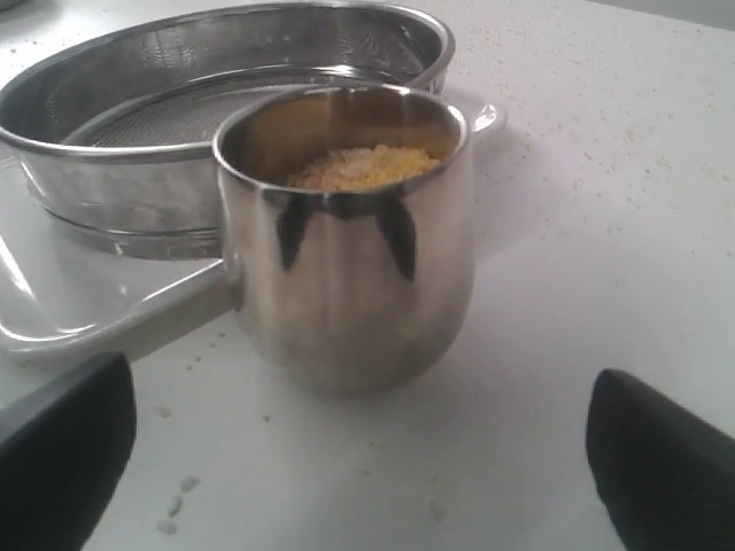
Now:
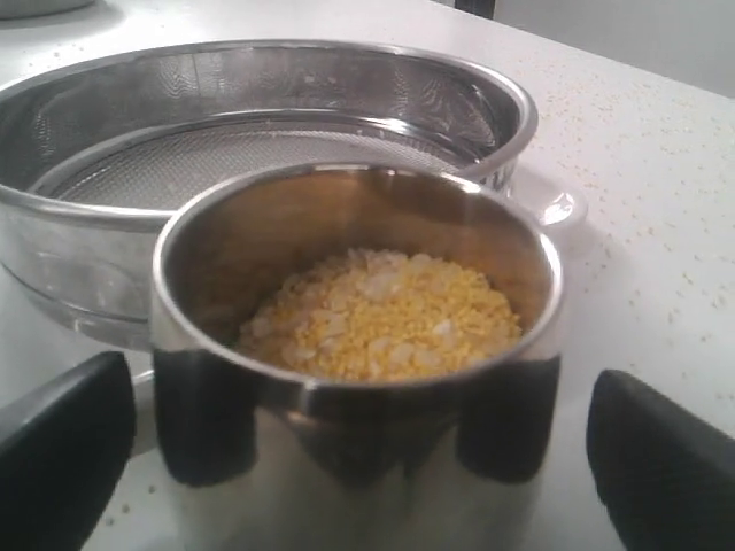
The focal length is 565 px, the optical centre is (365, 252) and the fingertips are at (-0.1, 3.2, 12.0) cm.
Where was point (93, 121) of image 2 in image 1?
[86, 98]
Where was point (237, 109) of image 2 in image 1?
[203, 75]
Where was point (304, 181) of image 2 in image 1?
[297, 103]
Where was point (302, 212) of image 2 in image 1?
[297, 126]
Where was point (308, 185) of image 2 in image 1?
[299, 106]
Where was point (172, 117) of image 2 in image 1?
[148, 89]
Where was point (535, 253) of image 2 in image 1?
[451, 123]
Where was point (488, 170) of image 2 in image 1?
[420, 85]
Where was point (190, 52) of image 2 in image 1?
[158, 28]
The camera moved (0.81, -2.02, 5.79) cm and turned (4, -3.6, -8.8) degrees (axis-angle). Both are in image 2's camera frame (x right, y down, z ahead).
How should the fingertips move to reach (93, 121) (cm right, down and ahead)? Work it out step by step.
In image 1: (86, 98)
Lens distortion: small
With the camera's turn undone = (86, 98) rotated by (-4, 3.6, 8.8) degrees = (156, 107)
Disparity in x = 156 − 93 = 63 px
Pixels from centre = 156 − 365 = -209 px
Depth = (focal length × move right − pixels from centre × move ahead) / disparity = (565 × 0.81 − (-209) × 5.79) / 63 = (457.65 − (-1210.11)) / 63 = 1667.76 / 63 = 26.5 cm
Right of the camera ≈ -12.6 cm
Down from the camera ≈ -6.1 cm
Offset = (right, down, depth) − fingertips = (-12.6, -6.1, 26.5) − (-0.1, 3.2, 12.0) = (-12.5, -9.3, 14.5) cm
Would the fingertips close on that exact spot? no
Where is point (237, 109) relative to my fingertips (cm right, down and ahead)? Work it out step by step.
In image 1: (203, 75)
Lens distortion: small
With the camera's turn undone = (203, 75) rotated by (-4, 3.6, 8.8) degrees = (268, 100)
Disparity in x = 268 − 237 = 31 px
Pixels from centre = 268 − 365 = -97 px
Depth = (focal length × move right − pixels from centre × move ahead) / disparity = (565 × 0.81 − (-97) × 5.79) / 31 = (457.65 − (-561.63)) / 31 = 1019.28 / 31 = 32.9 cm
Right of the camera = (x − centre x) × depth / focal length = (237 − 365) × 32.9 / 565 = -7.5 cm
Down from the camera = (y − centre y) × depth / focal length = (109 − 252) × 32.9 / 565 = -8.3 cm
Offset = (right, down, depth) − fingertips = (-7.5, -8.3, 32.9) − (-0.1, 3.2, 12.0) = (-7.4, -11.5, 20.9) cm
Would the fingertips close on that exact spot? no
